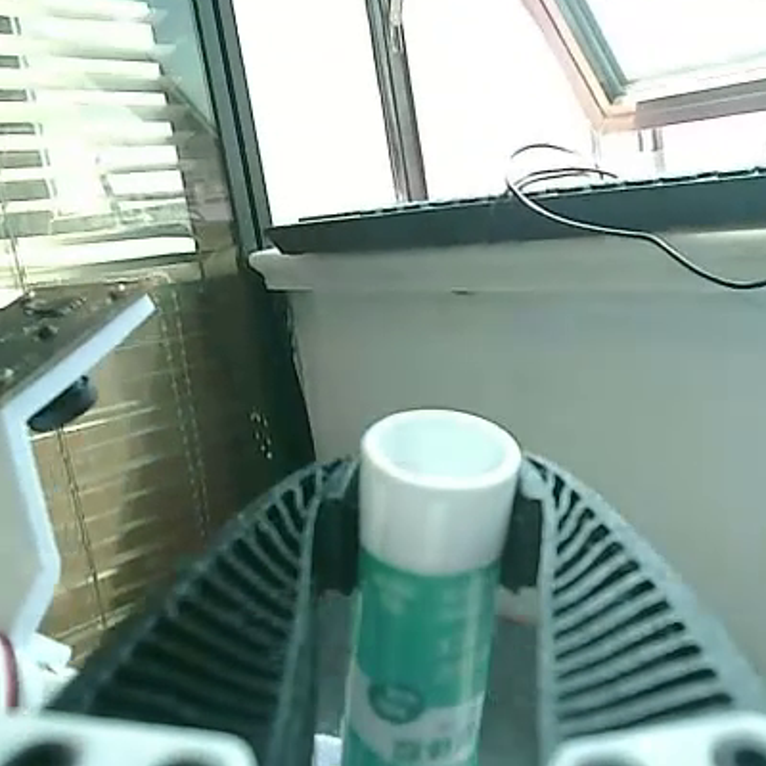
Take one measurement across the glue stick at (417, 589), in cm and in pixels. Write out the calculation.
Real span ≈ 1.8 cm
Edges: (359, 586), (495, 594)
Span in pixels = √((495 - 359)² + (594 - 586)²) = 136 px
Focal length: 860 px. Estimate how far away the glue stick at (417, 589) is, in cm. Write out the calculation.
Depth = focal length · real span / span in pixels = 860 · 1.8 / 136 = 11.4 cm
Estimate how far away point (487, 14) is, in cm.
77.6
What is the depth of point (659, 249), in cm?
39.3
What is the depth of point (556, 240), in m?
0.43
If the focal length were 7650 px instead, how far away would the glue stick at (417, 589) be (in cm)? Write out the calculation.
Depth = focal length · real span / span in pixels = 7650 · 1.8 / 136 = 101.2 cm
